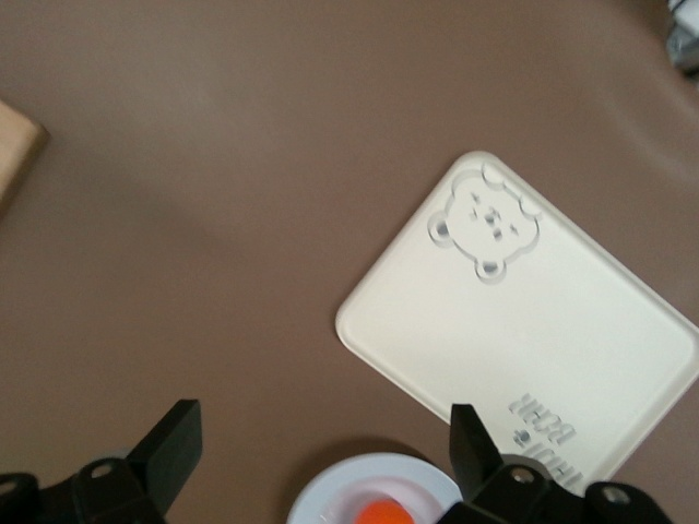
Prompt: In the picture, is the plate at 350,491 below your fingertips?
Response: Yes.

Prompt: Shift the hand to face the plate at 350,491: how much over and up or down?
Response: Right 0.6 cm / down 22.4 cm.

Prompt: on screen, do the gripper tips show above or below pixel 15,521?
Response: Above.

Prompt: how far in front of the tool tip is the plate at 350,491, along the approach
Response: Approx. 30.2 cm.

